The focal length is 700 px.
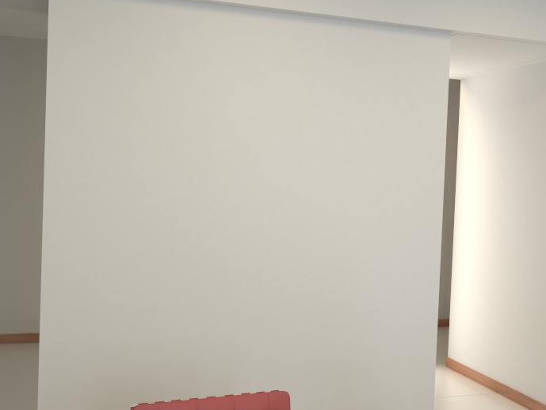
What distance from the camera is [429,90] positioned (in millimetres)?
4551

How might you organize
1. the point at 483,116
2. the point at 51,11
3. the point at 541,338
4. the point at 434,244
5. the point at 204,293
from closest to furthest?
the point at 51,11 → the point at 204,293 → the point at 434,244 → the point at 541,338 → the point at 483,116

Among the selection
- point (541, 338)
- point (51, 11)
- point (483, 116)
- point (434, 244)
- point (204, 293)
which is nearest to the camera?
point (51, 11)

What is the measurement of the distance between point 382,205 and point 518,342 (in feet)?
6.82

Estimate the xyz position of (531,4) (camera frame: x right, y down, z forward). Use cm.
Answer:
(174, -135, 464)

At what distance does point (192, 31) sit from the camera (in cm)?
409

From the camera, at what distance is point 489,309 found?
6.07 m

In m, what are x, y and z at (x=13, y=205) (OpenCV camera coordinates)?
(-2.58, 0.00, 7.12)

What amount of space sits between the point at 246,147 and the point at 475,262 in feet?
9.84

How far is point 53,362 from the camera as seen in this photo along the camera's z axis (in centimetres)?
397

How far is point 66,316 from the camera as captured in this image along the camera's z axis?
3979 millimetres

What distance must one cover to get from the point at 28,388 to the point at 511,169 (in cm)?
433

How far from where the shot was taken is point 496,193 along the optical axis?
6.00 meters

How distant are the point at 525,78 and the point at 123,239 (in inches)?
140

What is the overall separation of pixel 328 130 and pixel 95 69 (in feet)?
4.67

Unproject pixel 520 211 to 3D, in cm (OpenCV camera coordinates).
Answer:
(204, 5, 568)

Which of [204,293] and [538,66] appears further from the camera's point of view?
[538,66]

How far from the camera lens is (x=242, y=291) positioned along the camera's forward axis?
14.0 feet

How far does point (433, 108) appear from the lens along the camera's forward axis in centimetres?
457

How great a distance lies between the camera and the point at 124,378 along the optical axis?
4.08 m

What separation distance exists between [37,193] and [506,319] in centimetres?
466

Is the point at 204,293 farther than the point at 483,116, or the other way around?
the point at 483,116

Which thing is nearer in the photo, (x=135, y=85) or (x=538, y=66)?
(x=135, y=85)
